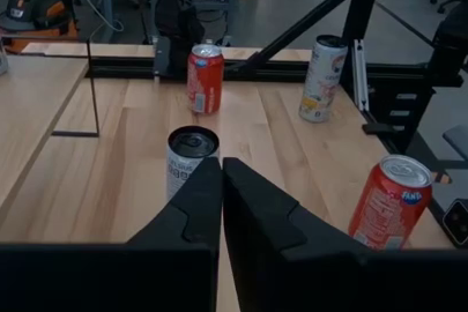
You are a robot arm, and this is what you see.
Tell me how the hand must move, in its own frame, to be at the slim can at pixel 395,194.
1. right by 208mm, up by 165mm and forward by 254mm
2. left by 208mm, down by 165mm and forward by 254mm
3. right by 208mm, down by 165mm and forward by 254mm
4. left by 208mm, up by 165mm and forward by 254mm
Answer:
3
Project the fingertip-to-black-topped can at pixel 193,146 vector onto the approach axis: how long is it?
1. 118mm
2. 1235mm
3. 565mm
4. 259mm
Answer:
4
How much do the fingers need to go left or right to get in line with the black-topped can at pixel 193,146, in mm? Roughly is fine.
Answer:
left by 12mm
